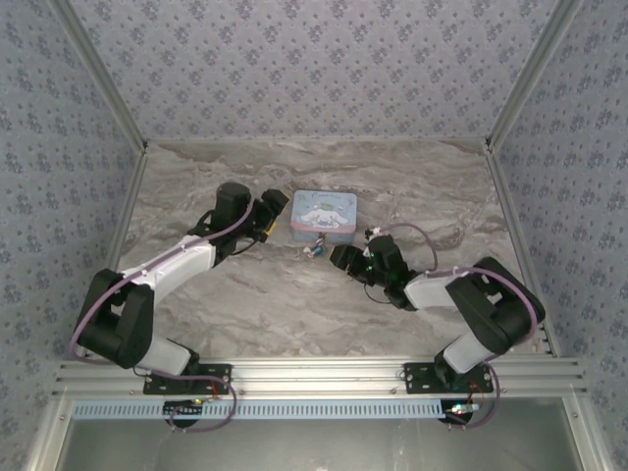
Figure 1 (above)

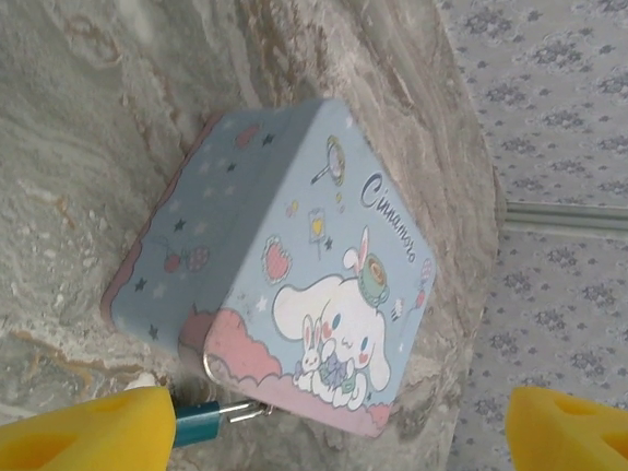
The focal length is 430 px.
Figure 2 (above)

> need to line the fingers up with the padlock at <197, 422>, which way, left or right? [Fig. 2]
left
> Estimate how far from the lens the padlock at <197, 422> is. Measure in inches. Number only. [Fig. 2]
8.8
